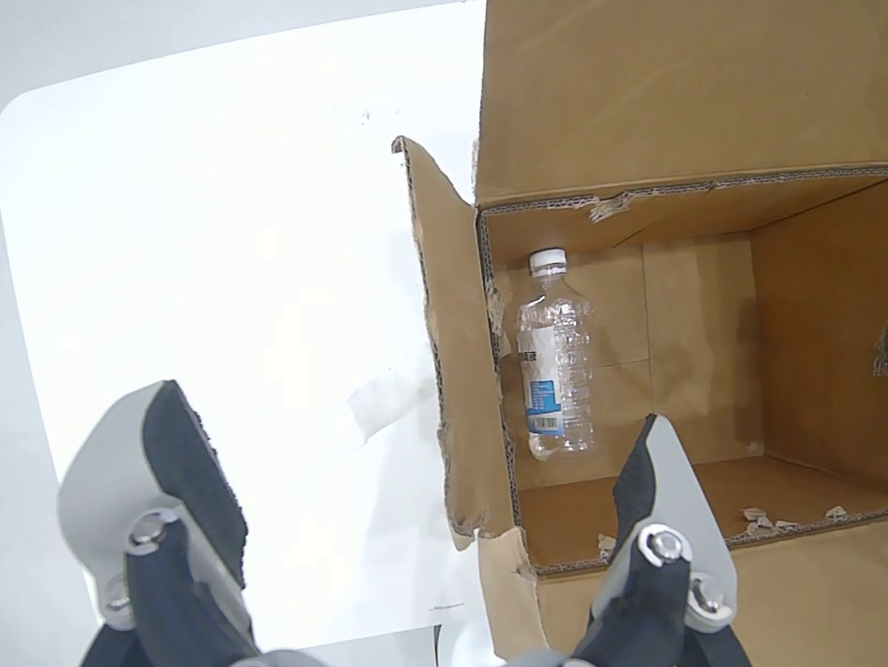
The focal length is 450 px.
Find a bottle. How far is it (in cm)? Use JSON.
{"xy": [551, 322], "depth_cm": 37.4}
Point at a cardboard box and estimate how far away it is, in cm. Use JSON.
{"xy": [720, 125], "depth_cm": 23.1}
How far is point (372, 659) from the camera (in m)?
0.485
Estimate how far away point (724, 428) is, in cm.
43.7
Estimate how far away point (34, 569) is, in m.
1.047
